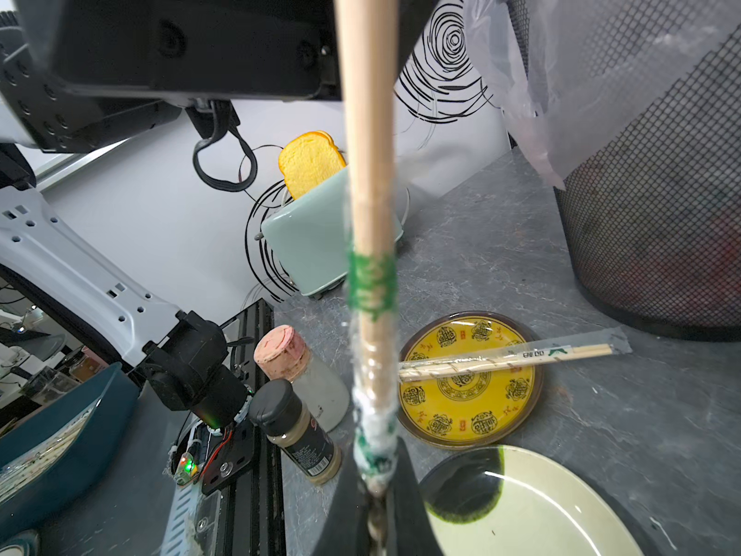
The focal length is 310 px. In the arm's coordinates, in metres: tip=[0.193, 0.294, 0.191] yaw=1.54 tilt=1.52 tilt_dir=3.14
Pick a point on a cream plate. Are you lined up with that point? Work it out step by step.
Cream plate: pixel (506, 502)
Going straight down, the gripper lands: below the picture
Gap right in the picture ~ 0.019 m
Gap up in the picture ~ 0.061 m
Picture right, in the arm's axes = (cos(yaw), sin(yaw)) = (cos(1.54), sin(1.54)) = (0.031, 1.000)
Picture up, in the arm's axes = (-sin(yaw), cos(yaw)) = (-1.000, 0.031)
Move = gap right * picture right + gap up * picture up = 0.019 * (0.031, 1.000) + 0.061 * (-1.000, 0.031) = (-0.060, 0.021) m
Target = tip + move = (0.193, 0.294) + (-0.060, 0.021) = (0.133, 0.315) m
Length of the move = sqrt((-0.060)**2 + 0.021**2) = 0.064 m
Lined up (within 0.02 m)? 0.064 >= 0.02, so no
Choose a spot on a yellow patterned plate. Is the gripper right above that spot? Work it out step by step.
Yellow patterned plate: pixel (460, 412)
Going straight down, the gripper lands: below the picture
Gap right in the picture ~ 0.004 m
Gap up in the picture ~ 0.136 m
Picture right, in the arm's axes = (cos(yaw), sin(yaw)) = (cos(1.54), sin(1.54)) = (0.031, 1.000)
Picture up, in the arm's axes = (-sin(yaw), cos(yaw)) = (-1.000, 0.031)
Move = gap right * picture right + gap up * picture up = 0.004 * (0.031, 1.000) + 0.136 * (-1.000, 0.031) = (-0.136, 0.008) m
Target = tip + move = (0.193, 0.294) + (-0.136, 0.008) = (0.057, 0.302) m
Length of the move = sqrt((-0.136)**2 + 0.008**2) = 0.136 m
Lined up (within 0.02 m)? 0.136 >= 0.02, so no
